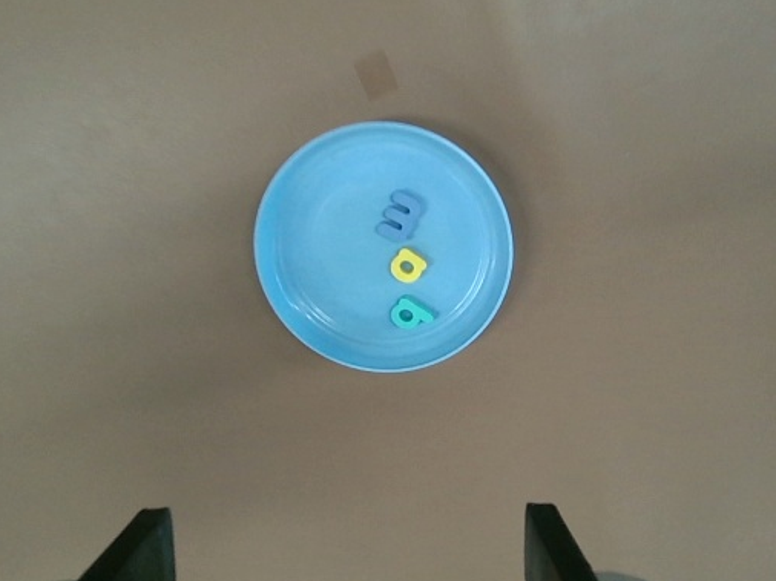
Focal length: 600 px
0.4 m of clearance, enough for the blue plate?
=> yes
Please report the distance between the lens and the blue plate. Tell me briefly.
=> Depth: 0.460 m.
